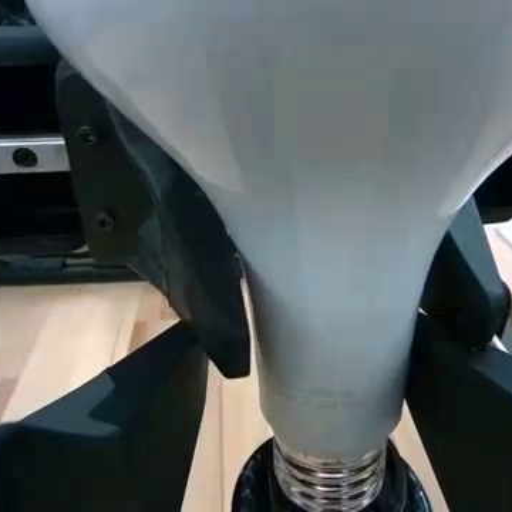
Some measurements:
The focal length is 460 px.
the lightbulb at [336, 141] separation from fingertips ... 6 centimetres
